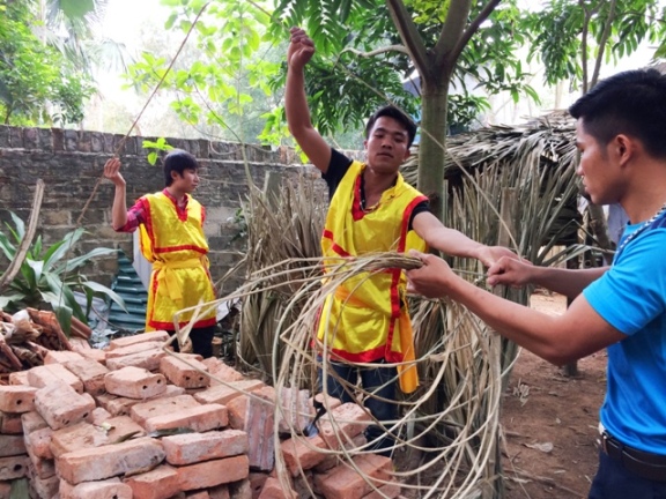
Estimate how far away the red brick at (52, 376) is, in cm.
206.1
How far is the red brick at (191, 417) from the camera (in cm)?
173.0
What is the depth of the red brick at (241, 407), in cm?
183.8
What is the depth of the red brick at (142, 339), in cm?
252.5
